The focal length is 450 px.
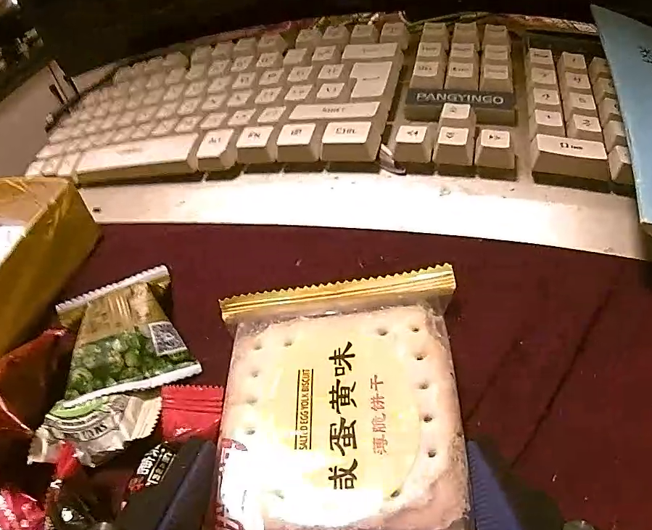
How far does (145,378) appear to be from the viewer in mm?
153

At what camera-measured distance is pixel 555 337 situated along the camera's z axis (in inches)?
5.47

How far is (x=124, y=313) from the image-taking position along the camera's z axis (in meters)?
0.159

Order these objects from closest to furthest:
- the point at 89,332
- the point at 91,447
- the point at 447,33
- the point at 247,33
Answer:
the point at 91,447, the point at 89,332, the point at 447,33, the point at 247,33

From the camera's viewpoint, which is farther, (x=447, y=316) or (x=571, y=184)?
(x=571, y=184)

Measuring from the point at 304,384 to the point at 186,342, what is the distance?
0.228 ft

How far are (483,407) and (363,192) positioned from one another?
11.6 centimetres

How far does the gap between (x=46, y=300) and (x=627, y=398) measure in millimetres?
266

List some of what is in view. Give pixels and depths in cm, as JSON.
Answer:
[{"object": "egg yolk biscuit pack", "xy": [347, 431], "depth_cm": 11.2}]

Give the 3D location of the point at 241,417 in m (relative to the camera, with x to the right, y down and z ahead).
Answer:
(-0.024, 0.043, 0.120)

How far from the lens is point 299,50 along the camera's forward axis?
0.264 meters

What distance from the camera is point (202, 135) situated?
247mm

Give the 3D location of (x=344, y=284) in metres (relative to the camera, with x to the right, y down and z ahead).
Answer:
(0.006, 0.007, 0.150)

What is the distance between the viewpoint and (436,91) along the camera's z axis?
21.8 cm

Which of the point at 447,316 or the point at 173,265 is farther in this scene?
the point at 173,265

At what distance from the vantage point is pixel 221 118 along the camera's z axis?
24.7cm

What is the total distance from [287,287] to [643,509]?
153mm

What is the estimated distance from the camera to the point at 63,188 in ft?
0.701
